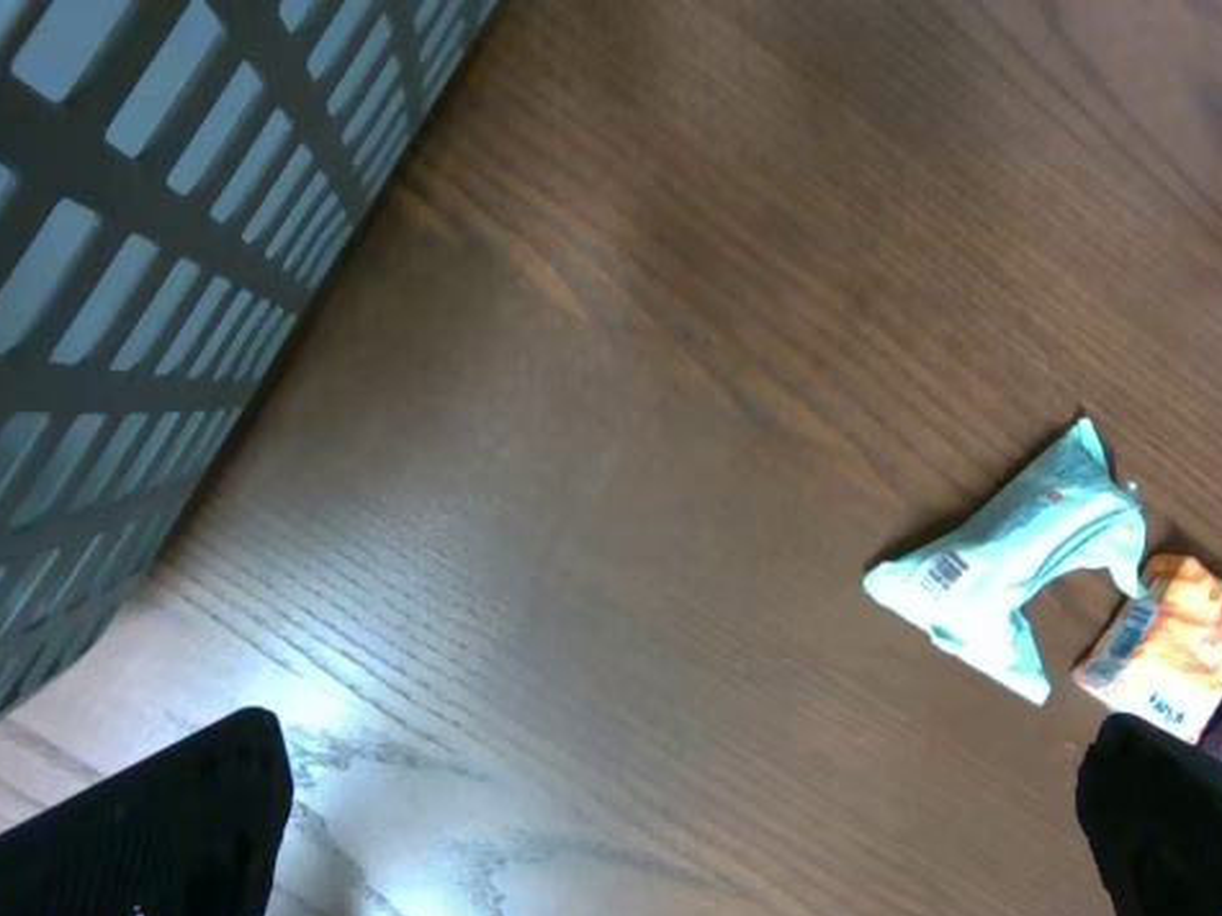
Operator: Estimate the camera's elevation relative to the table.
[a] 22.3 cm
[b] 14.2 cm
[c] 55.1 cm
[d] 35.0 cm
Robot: d
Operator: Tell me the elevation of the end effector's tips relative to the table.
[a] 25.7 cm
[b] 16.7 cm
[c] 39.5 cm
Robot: a
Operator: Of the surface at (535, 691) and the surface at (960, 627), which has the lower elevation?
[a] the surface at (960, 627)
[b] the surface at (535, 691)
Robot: b
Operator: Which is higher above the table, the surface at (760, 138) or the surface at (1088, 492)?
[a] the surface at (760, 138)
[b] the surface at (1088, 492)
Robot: b
